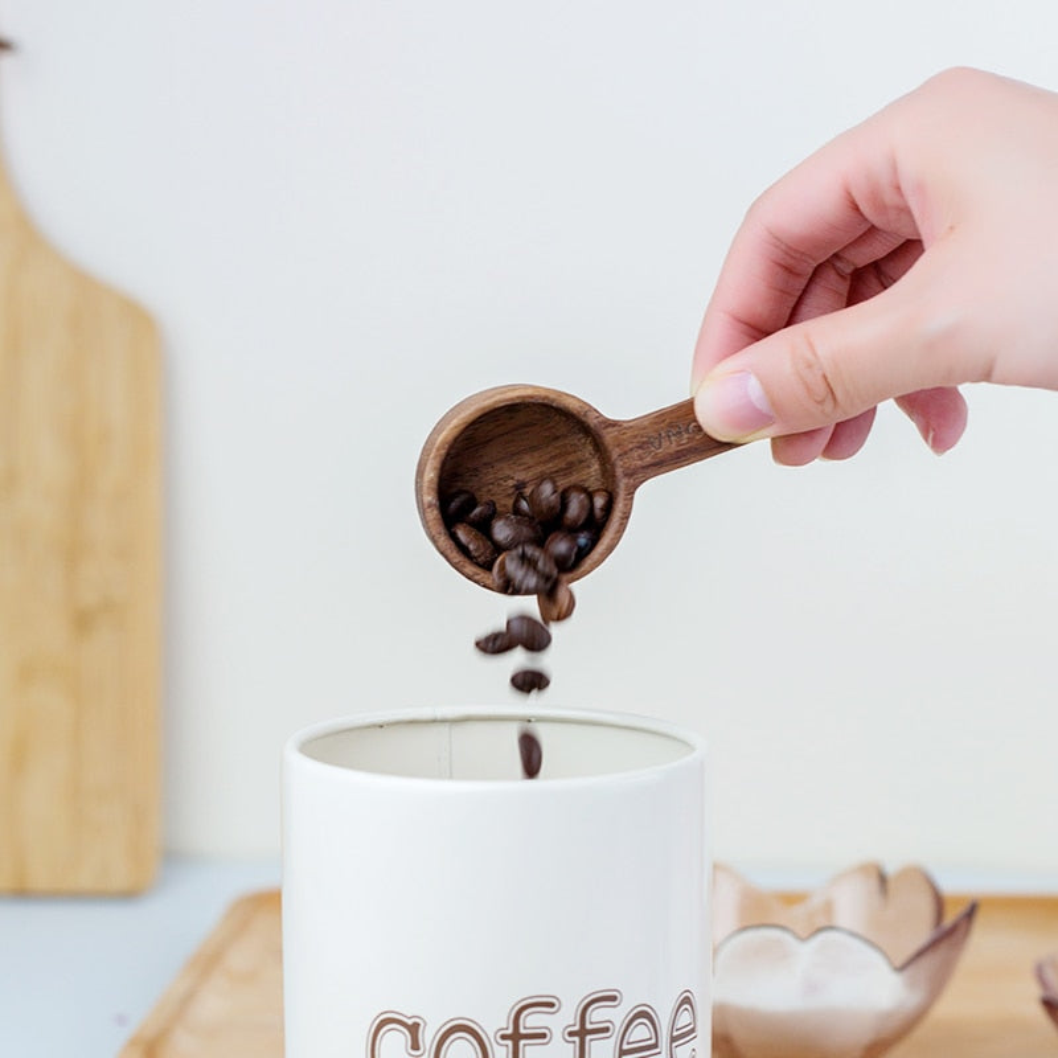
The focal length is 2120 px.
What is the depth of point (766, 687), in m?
0.68
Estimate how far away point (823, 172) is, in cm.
49.2
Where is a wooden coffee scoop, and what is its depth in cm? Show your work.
Pixel: (548, 448)
Opposite edges: (415, 475), (735, 446)
Size in the image = sqrt((735 - 415)^2 + (475 - 446)^2) = 321 px
True size: about 7.0 cm
Depth = focal length * true size / size in the image = 2120 * 7.0 / 321 = 46.2 cm
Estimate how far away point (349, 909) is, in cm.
39.7
